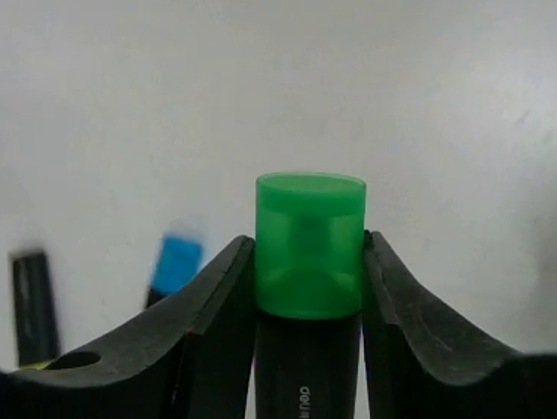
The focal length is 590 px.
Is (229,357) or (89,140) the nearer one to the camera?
(229,357)

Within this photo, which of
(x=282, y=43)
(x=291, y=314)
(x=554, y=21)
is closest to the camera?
(x=291, y=314)

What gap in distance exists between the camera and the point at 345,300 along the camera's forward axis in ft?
0.463

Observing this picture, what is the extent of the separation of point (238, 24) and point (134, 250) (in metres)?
0.156

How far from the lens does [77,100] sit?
0.399m

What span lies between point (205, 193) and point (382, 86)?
12.6cm

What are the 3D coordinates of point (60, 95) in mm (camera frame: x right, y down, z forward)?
(-146, -77, 403)

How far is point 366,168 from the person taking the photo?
33.7cm

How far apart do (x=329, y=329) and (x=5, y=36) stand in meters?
0.377

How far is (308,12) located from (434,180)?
12.9 centimetres

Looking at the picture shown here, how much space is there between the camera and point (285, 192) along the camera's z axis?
0.441 feet

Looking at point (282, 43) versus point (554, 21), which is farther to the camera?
point (282, 43)

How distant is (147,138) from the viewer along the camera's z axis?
382mm

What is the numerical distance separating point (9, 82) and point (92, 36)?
0.228ft

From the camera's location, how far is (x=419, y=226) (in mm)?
326

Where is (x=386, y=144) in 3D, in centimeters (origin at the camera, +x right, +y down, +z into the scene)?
(6.3, -3.7, 33.4)

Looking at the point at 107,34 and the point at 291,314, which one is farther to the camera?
the point at 107,34

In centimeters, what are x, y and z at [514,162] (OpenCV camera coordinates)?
(13.0, -2.6, 31.2)

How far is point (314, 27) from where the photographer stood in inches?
13.84

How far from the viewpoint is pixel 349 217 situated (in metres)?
0.136

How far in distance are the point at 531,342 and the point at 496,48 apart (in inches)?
6.41

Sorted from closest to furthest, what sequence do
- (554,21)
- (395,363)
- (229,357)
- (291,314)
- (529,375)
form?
(529,375) → (395,363) → (229,357) → (291,314) → (554,21)

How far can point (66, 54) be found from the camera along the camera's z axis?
404 mm
